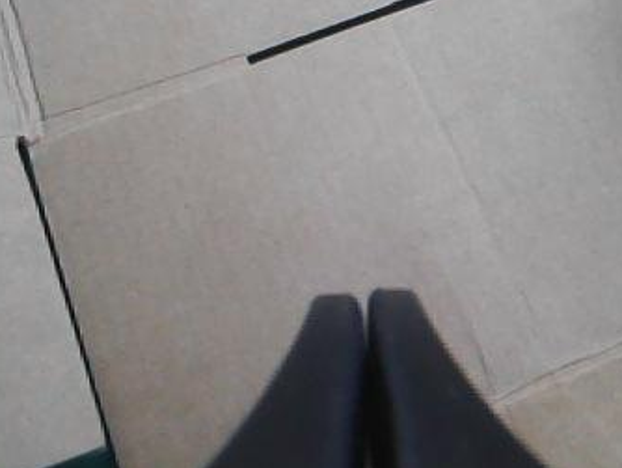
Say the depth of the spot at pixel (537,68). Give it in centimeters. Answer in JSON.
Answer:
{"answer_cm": 23.7}
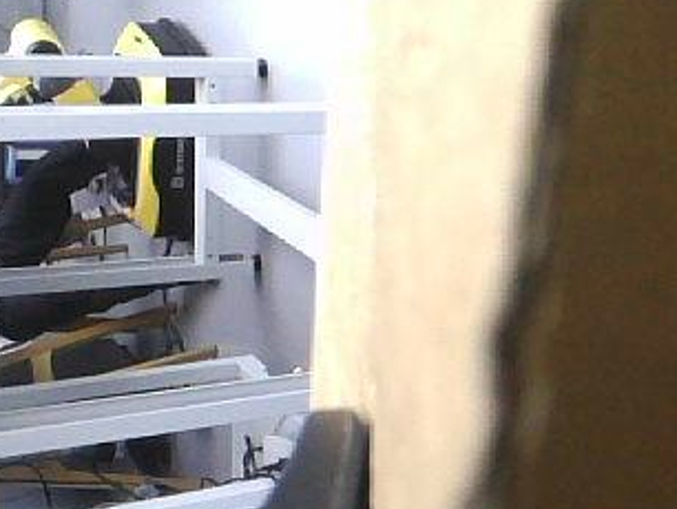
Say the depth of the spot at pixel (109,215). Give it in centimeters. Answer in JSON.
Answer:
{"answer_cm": 369.9}
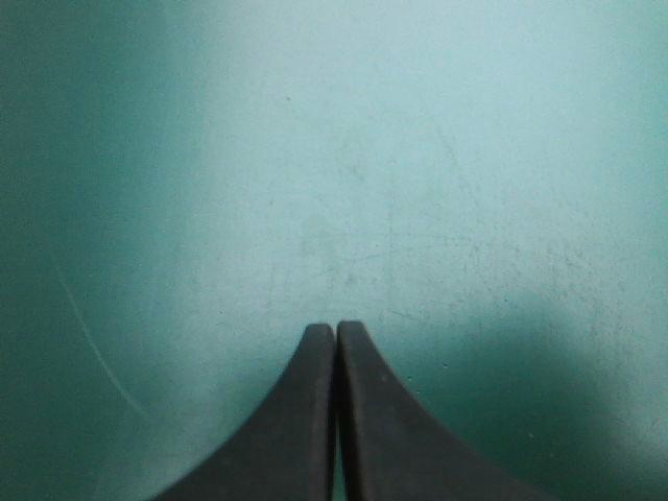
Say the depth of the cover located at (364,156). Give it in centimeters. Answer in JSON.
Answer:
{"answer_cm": 37.6}
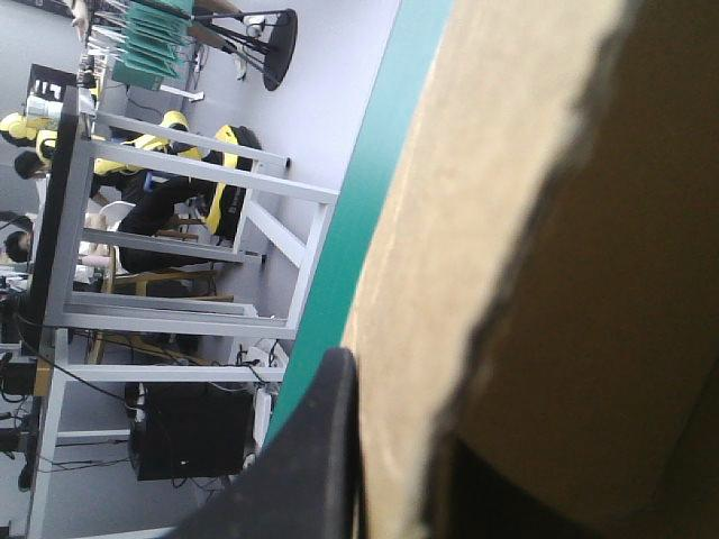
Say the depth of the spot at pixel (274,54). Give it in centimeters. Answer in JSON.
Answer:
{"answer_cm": 333.8}
